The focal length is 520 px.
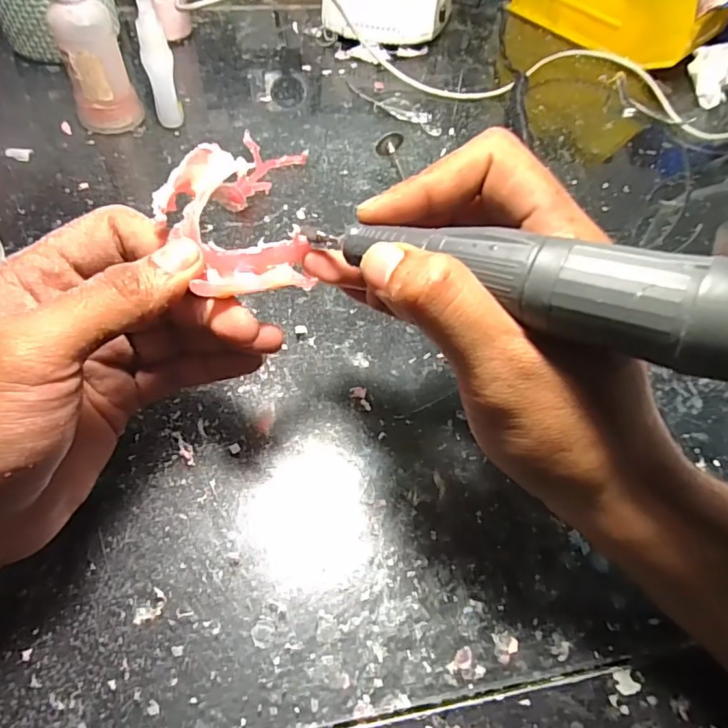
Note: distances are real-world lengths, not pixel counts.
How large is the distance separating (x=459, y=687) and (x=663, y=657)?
86 millimetres

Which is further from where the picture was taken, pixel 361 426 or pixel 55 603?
pixel 361 426

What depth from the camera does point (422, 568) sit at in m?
0.222

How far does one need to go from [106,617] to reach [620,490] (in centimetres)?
19.6

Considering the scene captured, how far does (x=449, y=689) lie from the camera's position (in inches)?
7.86

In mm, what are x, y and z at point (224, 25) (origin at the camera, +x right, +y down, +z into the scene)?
(-122, -295, 466)

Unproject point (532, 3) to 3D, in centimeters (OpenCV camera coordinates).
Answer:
(15.7, -33.5, 50.0)

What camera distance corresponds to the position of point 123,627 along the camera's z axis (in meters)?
0.201

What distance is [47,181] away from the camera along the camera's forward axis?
338mm

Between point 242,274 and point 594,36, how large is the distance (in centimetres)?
46.1

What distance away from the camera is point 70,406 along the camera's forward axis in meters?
0.161

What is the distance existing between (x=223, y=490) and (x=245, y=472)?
0.013m

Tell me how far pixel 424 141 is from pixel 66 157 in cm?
25.0

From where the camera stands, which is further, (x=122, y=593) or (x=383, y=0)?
(x=383, y=0)

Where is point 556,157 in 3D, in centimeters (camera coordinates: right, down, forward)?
(14.5, -15.5, 39.9)

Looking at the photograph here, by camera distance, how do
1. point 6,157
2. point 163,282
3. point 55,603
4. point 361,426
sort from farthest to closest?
point 6,157, point 361,426, point 55,603, point 163,282

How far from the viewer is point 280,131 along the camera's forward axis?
0.390 meters

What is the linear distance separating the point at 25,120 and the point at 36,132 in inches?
0.82

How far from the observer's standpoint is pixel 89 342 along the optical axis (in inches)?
6.41

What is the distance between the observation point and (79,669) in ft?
0.630

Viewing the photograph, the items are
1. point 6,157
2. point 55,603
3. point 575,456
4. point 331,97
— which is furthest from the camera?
point 331,97

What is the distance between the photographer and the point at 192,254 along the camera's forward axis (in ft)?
0.613
